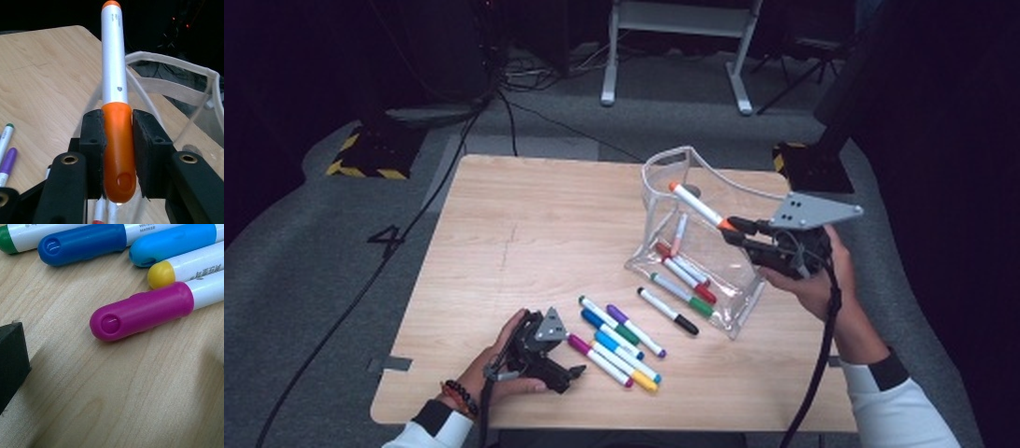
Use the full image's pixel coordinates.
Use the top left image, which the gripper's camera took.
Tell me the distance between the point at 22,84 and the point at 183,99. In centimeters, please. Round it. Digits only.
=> 34
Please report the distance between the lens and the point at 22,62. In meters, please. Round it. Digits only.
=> 0.49
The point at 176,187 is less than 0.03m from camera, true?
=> nope
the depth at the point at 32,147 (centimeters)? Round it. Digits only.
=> 35
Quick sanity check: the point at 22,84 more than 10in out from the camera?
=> yep
